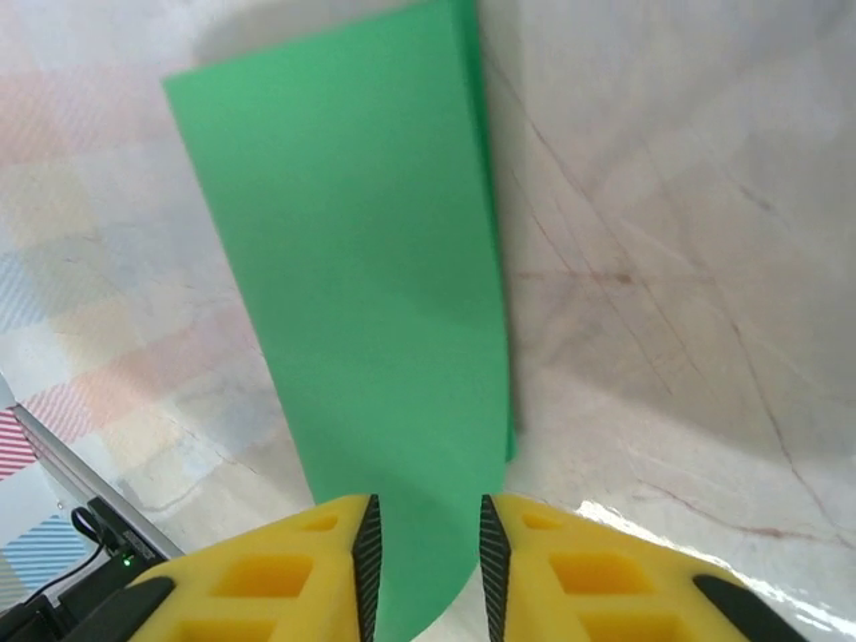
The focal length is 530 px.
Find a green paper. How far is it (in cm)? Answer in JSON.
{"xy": [335, 141], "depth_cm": 11.8}
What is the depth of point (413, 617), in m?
0.192
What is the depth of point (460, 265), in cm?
11.1
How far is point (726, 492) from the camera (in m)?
0.097
